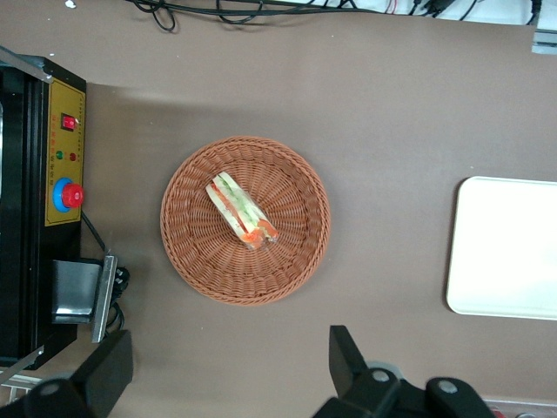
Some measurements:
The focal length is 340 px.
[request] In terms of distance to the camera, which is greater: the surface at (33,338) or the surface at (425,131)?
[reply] the surface at (425,131)
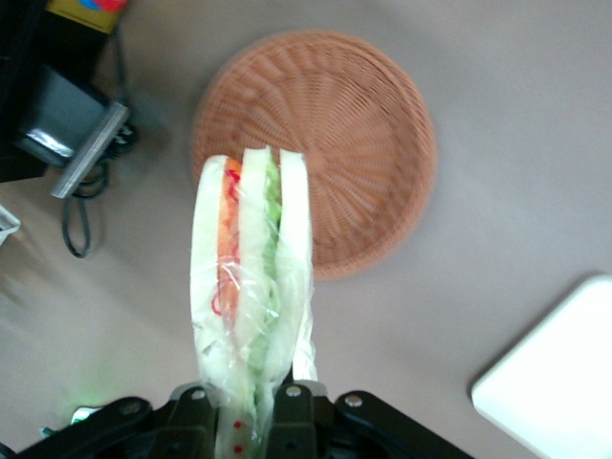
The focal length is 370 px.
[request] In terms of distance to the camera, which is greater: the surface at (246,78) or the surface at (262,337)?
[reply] the surface at (246,78)
